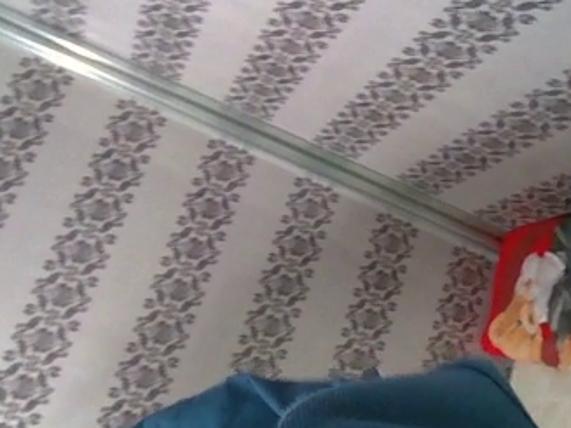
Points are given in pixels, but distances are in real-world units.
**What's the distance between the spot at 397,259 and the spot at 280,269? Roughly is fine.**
Roughly 18 cm in a straight line.

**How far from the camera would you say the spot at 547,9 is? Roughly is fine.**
I'd say 59 cm.

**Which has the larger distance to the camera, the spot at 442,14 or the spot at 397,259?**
Probably the spot at 397,259.

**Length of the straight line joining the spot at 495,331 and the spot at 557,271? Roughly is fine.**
roughly 15 cm

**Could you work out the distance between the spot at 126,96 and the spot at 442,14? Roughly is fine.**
It comes to 47 cm.

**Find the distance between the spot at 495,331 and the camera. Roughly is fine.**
I'd say 98 cm.

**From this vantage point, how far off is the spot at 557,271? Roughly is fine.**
88 cm from the camera.

